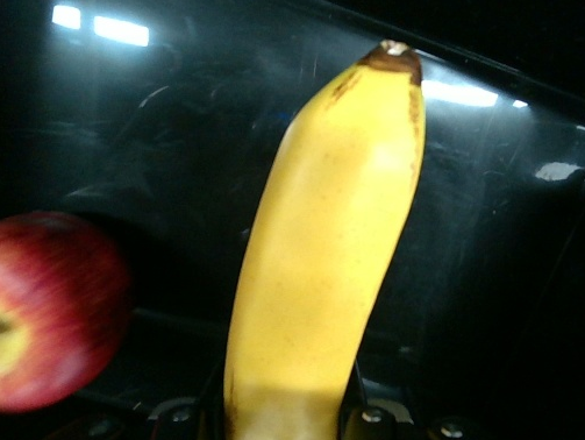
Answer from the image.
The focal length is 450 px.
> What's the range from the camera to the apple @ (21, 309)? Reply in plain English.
It's 6.0in away.
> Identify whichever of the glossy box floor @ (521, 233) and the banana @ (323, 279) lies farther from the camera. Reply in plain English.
The more distant is the glossy box floor.
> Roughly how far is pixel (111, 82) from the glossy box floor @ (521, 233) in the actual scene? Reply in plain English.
7.8in or so.
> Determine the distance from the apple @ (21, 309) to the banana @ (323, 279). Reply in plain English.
About 4.3in apart.
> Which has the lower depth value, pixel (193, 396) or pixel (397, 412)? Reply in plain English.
That's pixel (397, 412).
